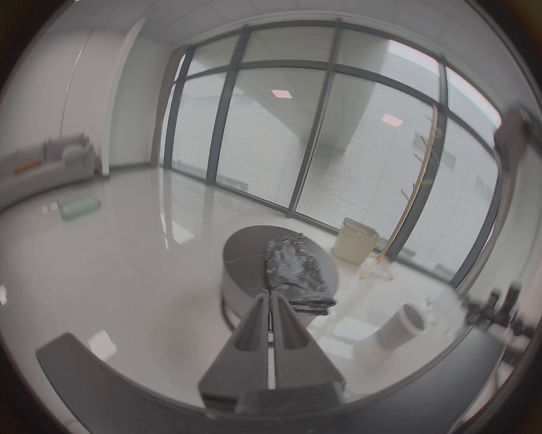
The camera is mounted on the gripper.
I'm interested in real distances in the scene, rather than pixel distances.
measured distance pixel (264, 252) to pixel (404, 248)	201 centimetres.
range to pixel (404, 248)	148 centimetres.
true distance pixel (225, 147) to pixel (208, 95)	109 centimetres.
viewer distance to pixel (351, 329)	65 centimetres.
